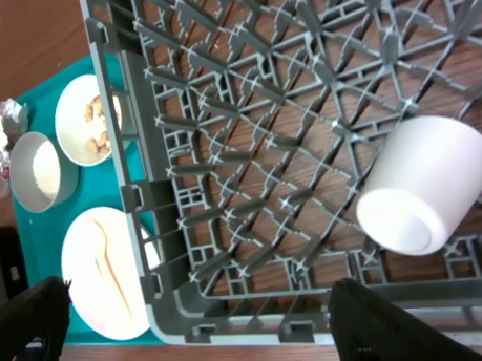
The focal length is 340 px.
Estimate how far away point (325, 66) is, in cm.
32.1
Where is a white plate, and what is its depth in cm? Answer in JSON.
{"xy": [95, 298], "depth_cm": 51.0}
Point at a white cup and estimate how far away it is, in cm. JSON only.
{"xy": [431, 173], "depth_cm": 22.1}
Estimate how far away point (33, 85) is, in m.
0.578
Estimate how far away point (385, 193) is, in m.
0.224
